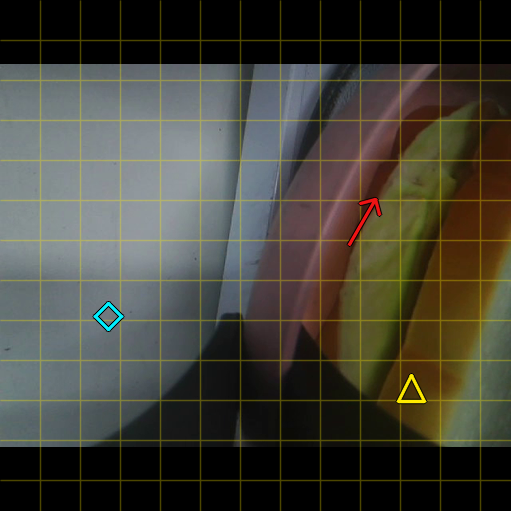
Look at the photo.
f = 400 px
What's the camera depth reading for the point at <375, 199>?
5.3 in.
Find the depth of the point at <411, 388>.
5.0 in.
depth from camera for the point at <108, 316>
7.1 in.
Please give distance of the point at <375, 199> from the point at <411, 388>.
2.4 in.
